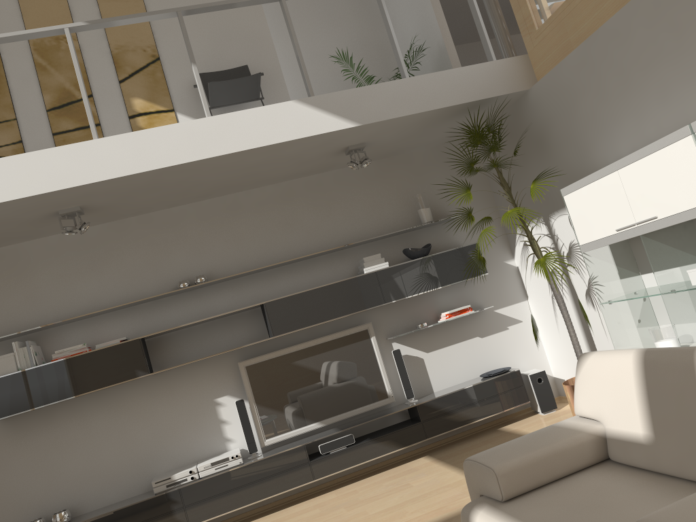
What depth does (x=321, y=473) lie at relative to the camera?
16.0 feet

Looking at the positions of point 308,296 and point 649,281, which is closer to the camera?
point 649,281

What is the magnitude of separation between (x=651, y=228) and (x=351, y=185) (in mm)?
2800

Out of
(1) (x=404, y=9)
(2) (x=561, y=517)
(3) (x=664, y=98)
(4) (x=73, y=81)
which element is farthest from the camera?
(1) (x=404, y=9)

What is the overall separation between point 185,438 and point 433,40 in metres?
4.66

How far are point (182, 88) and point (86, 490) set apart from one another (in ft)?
11.5

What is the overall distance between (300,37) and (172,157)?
3404 mm

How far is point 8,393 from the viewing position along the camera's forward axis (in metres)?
4.50

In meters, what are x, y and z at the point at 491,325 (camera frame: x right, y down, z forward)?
(1.37, 0.61, 5.75)

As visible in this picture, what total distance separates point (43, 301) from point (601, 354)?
4281 mm

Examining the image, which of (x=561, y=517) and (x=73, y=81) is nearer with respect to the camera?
(x=561, y=517)

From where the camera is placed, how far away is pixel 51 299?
495cm

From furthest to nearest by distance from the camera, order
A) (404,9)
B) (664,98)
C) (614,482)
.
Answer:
(404,9) > (664,98) > (614,482)

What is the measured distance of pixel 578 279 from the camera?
502cm

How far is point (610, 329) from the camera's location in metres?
4.19

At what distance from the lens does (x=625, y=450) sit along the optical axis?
7.69 feet

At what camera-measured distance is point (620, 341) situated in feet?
13.7

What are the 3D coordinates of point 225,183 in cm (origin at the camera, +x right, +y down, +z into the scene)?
(-103, -65, 505)

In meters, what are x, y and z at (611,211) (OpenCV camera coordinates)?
(1.68, -0.32, 3.85)

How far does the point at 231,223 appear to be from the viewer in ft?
17.6

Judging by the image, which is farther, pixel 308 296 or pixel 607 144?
pixel 308 296

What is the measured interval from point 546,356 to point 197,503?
3421 millimetres

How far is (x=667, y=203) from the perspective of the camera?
340 centimetres
